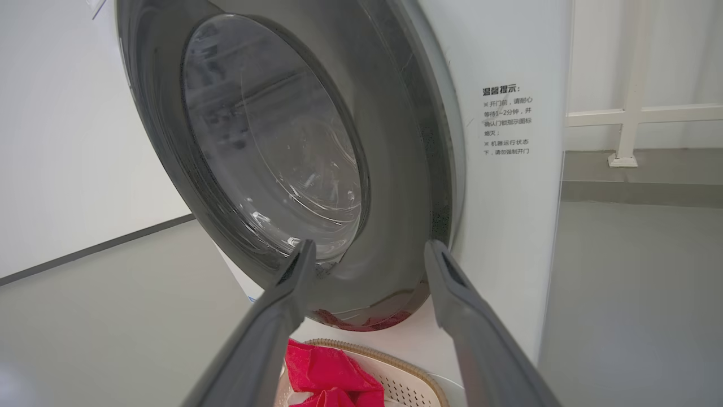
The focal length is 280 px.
The spot at (571, 176) or the spot at (178, 382): which one is nearer the camera? -> The spot at (178, 382)
Looking at this photo, what's the depth of the spot at (509, 44)? Answer in millimeters. -> 156mm
Estimate the distance between the camera and the spot at (107, 269). Answer in millimeters. -> 1236mm
